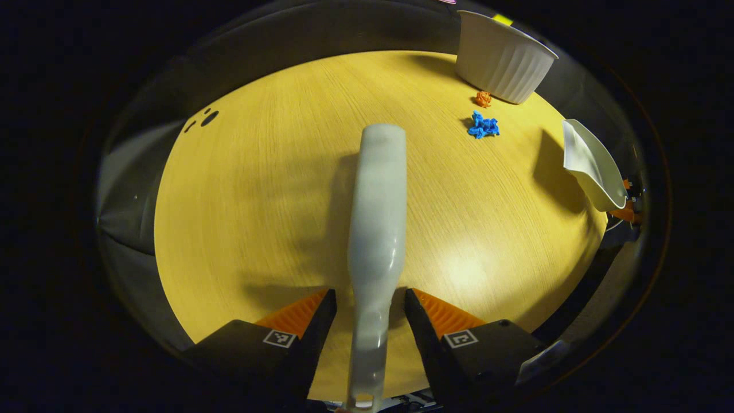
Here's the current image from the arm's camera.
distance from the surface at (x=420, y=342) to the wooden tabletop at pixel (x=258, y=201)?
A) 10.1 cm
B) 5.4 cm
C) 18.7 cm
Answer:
C) 18.7 cm
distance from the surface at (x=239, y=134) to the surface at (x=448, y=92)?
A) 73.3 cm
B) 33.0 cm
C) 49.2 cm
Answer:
B) 33.0 cm
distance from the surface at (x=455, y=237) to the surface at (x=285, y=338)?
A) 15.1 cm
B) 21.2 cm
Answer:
A) 15.1 cm
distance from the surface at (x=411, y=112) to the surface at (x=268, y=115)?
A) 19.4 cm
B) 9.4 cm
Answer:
A) 19.4 cm
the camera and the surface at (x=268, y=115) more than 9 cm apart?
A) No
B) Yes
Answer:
B) Yes
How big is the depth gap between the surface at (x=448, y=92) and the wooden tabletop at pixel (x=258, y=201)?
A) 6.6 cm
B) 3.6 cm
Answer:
A) 6.6 cm
